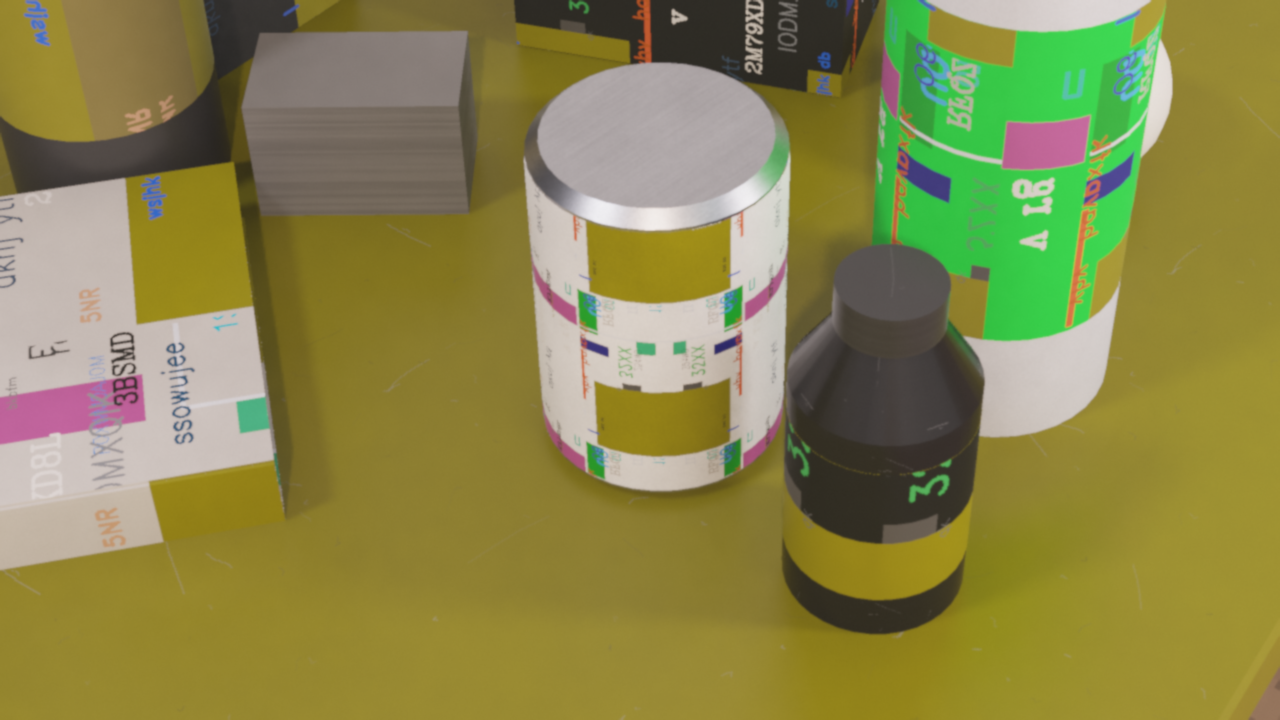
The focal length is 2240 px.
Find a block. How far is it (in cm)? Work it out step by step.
Location: (362, 123)
Edges: (245, 124), (475, 122)
Apparent size = sqrt((475 - 245)^2 + (124 - 122)^2) = 230 px
True size: about 7.8 cm
Depth = focal length * true size / apparent size = 2240 * 7.8 / 230 = 76.0 cm
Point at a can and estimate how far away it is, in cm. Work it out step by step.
Location: (659, 273)
Edges: (657, 63), (657, 492)
Apparent size = 492 - 63 = 429 px
True size: about 12.6 cm
Depth = focal length * true size / apparent size = 2240 * 12.6 / 429 = 65.8 cm
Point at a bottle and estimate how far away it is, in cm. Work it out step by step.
Location: (881, 447)
Edges: (785, 434), (978, 443)
Apparent size = sqrt((978 - 785)^2 + (443 - 434)^2) = 193 px
True size: about 5.1 cm
Depth = focal length * true size / apparent size = 2240 * 5.1 / 193 = 59.2 cm
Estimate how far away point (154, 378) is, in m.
0.676
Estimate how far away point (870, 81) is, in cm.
81.9
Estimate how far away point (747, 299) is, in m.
0.625
